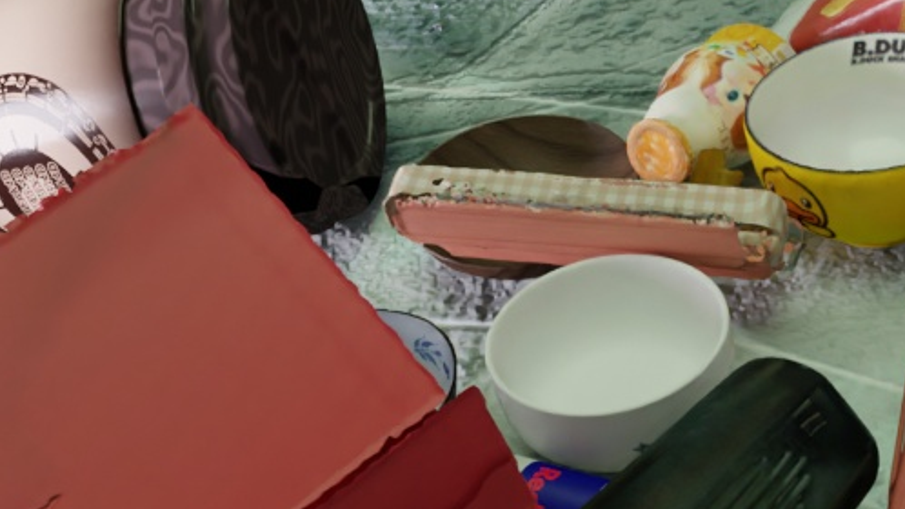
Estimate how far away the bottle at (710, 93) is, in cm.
83.5
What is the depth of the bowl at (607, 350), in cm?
71.3
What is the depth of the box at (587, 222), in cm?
75.4
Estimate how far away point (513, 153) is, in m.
0.817
